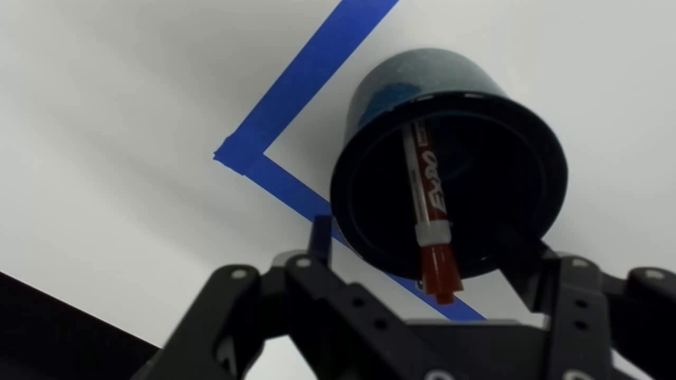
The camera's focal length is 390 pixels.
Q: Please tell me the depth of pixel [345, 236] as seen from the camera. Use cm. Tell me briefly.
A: The distance between the lens and pixel [345, 236] is 18.8cm.
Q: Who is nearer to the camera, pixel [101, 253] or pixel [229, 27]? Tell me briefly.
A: Comparing how far pixel [101, 253] and pixel [229, 27] are from the camera, the nearer is pixel [229, 27].
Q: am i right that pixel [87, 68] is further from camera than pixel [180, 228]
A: no
